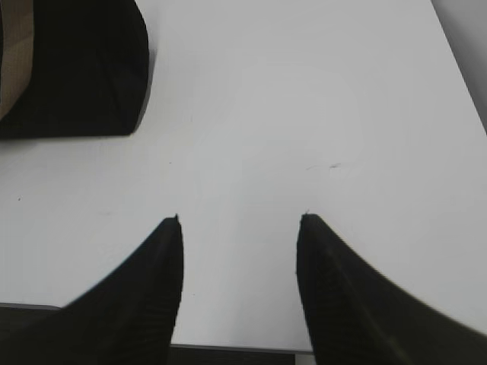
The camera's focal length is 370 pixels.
> Along the direction of approach, how far does the bag located at 76,68 lie ahead of the tips, in millimeters? Number only.
244
> Is the bag located at 76,68 to the gripper's left or to its right?
left
> Which vertical adjustment, up or down in the camera picture, aims the jaws straight at the bag located at 76,68?
up
